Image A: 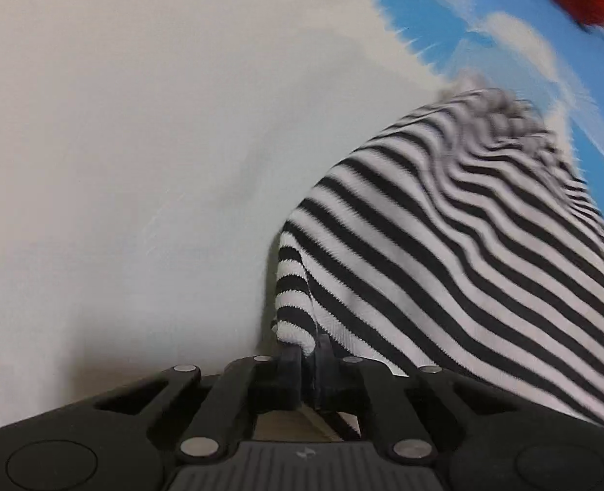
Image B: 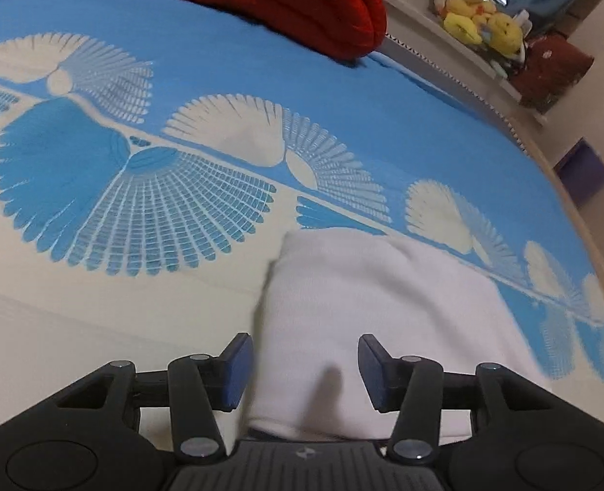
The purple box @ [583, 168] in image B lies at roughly 1085 mm from the camera.
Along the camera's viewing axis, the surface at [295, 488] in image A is 49 mm out.
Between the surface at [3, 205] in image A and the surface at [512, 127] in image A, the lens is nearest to the surface at [3, 205] in image A.
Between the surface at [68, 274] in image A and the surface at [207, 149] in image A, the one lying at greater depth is the surface at [207, 149] in image A.
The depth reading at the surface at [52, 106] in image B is 284 mm.
